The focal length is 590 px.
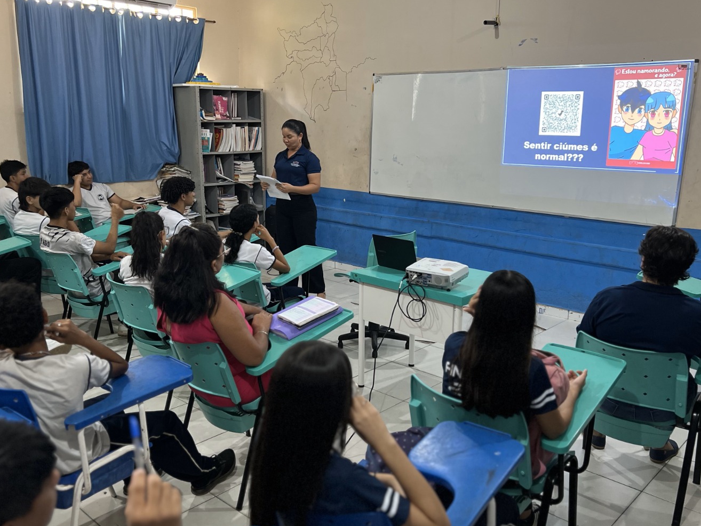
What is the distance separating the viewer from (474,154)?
204 inches

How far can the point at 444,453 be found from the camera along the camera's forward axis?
58.2 inches

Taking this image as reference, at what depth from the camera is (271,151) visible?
7.03 metres

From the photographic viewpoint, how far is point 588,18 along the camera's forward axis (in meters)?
4.41

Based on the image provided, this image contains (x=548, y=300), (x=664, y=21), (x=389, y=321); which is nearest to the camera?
(x=389, y=321)

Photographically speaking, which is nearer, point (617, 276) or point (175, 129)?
point (617, 276)

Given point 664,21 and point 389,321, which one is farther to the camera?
point 664,21

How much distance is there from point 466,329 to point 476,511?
1984 millimetres

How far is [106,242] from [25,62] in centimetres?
231

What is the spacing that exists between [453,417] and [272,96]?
18.7ft

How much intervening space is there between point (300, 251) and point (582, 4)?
9.21ft

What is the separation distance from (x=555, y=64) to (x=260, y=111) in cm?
348

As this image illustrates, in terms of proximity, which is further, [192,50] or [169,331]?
[192,50]

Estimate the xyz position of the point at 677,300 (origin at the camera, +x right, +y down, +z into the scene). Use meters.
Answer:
(1.25, 0.14, 2.26)

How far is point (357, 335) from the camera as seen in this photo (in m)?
4.28

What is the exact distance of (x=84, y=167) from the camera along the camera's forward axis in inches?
215

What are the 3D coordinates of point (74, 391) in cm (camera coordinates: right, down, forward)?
(-85, 40, 180)

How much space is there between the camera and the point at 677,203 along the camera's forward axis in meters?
4.20

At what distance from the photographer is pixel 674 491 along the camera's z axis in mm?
2609

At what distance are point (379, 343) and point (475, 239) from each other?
5.24 ft

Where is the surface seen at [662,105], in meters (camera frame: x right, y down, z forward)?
(2.19, -1.11, 4.16)

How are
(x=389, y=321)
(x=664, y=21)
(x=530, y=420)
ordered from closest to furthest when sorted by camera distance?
(x=530, y=420), (x=389, y=321), (x=664, y=21)

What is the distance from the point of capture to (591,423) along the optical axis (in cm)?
219
